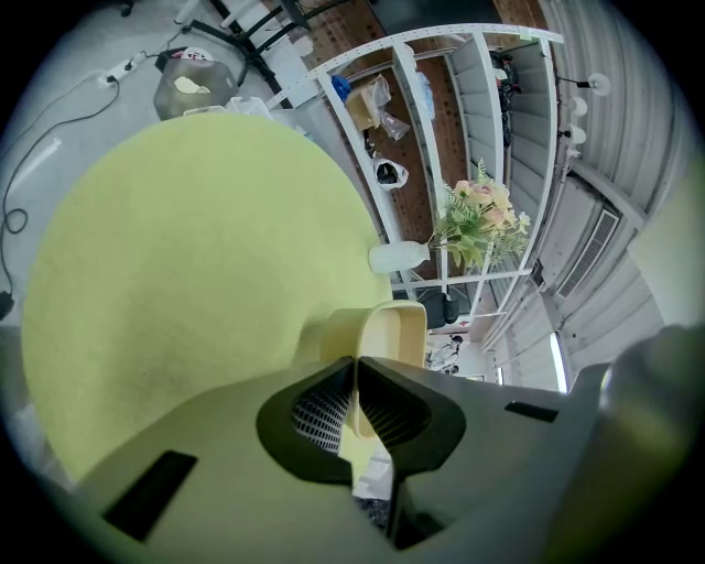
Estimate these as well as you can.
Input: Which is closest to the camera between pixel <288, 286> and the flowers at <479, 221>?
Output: pixel <288, 286>
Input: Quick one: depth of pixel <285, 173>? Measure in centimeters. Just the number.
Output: 17.0
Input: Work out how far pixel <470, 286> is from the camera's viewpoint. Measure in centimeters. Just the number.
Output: 226.2
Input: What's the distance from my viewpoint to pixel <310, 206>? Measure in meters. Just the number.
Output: 0.208
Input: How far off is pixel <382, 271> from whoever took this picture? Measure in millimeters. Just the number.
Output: 385
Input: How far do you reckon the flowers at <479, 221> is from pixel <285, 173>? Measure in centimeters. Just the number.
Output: 30.7
